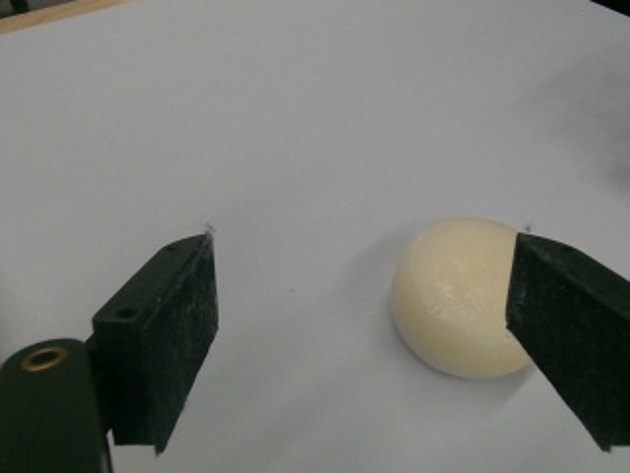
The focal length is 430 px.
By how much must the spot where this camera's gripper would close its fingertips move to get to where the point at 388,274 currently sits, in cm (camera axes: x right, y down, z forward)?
(2.5, 1.1, 9.3)

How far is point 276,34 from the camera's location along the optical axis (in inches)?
13.37

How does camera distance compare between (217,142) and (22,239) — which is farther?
(217,142)

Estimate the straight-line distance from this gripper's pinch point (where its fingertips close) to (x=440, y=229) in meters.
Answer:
0.08

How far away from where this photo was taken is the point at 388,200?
9.32 inches

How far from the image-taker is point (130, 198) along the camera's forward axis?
0.23 metres

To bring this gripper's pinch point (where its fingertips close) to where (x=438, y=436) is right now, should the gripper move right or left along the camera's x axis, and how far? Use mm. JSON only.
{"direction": "right", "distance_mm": 37}

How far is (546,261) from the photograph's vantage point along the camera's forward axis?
8.6 centimetres

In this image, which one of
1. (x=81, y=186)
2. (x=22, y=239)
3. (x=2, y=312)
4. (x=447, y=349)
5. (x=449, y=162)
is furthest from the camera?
(x=449, y=162)

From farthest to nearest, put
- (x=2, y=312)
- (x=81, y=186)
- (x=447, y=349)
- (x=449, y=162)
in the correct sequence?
(x=449, y=162) > (x=81, y=186) > (x=2, y=312) > (x=447, y=349)

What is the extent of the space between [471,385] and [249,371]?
3.62 inches

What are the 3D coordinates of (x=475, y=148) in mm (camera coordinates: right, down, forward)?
(100, -55, 266)

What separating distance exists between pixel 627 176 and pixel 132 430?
0.973ft

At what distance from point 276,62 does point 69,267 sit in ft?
0.66

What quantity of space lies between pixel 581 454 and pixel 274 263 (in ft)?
0.48

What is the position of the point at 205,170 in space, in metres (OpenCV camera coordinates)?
(-0.062, -0.038, 0.245)

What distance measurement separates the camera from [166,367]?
74 mm

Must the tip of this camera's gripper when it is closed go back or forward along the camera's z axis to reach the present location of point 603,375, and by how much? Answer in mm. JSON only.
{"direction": "back", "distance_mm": 42}

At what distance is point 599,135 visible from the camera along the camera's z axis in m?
0.28

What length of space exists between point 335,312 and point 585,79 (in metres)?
0.28

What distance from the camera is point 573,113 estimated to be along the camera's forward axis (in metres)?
0.29

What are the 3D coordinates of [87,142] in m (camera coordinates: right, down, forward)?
(-0.136, -0.056, 0.255)

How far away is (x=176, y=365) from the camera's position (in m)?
0.08

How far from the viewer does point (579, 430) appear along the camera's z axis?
16.6 centimetres

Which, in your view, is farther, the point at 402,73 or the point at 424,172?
the point at 402,73

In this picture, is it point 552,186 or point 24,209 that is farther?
point 552,186
